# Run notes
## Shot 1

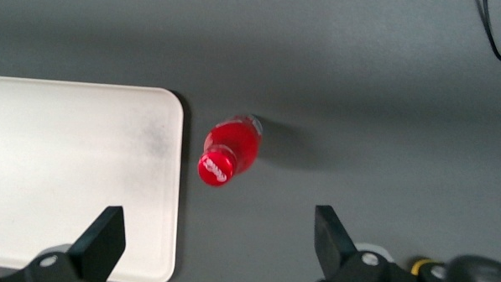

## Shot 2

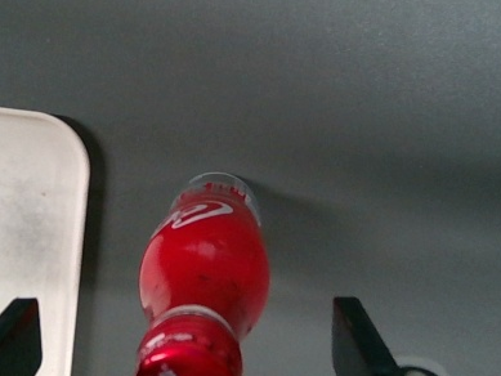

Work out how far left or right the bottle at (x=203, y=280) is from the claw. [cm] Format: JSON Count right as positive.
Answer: {"right_cm": 0.7}
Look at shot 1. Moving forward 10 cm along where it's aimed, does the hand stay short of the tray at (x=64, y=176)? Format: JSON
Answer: {"value": true}
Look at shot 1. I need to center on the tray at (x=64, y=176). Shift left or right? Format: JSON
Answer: {"value": "left"}
